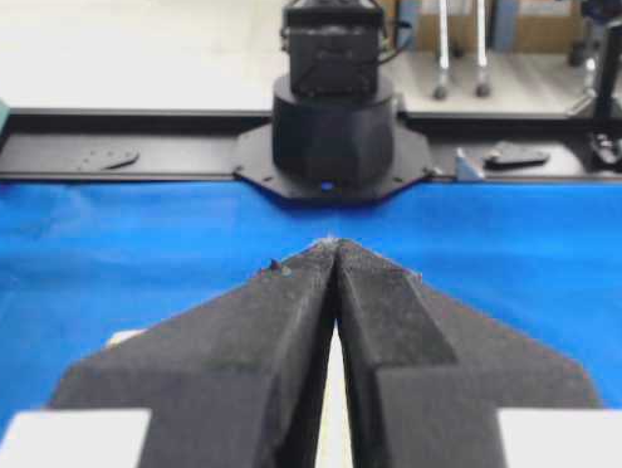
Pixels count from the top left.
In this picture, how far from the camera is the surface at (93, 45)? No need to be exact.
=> 363 centimetres
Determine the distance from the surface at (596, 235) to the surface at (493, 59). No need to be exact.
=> 289 centimetres
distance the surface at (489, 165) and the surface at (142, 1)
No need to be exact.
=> 375 centimetres
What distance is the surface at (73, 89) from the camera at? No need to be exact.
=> 316 centimetres
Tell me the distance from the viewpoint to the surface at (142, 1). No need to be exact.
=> 424 centimetres
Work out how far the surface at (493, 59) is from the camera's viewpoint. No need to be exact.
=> 345 centimetres
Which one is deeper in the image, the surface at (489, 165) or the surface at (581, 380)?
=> the surface at (489, 165)
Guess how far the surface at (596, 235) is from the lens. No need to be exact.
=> 72 centimetres
